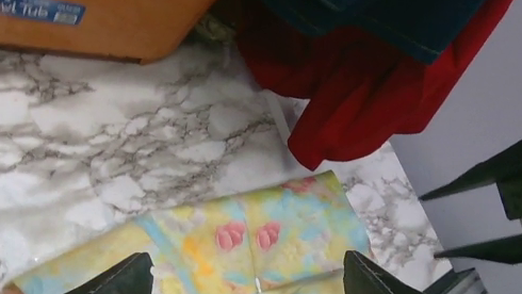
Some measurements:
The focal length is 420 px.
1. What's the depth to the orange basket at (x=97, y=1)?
roughly 35.9 cm
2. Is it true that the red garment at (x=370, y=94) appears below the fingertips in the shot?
no
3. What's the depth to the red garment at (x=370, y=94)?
roughly 45.3 cm
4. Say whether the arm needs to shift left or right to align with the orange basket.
left
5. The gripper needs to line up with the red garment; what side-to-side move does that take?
right by 12.1 cm
